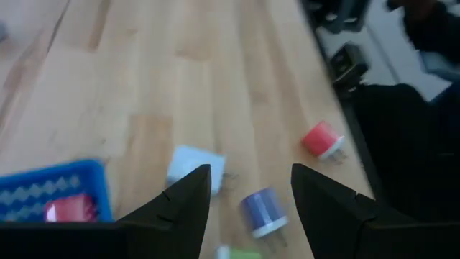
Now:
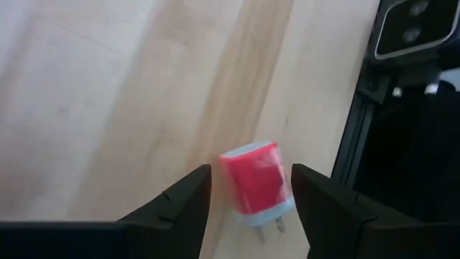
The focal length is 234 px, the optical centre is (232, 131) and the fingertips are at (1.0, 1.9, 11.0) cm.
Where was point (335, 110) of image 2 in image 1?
[334, 111]
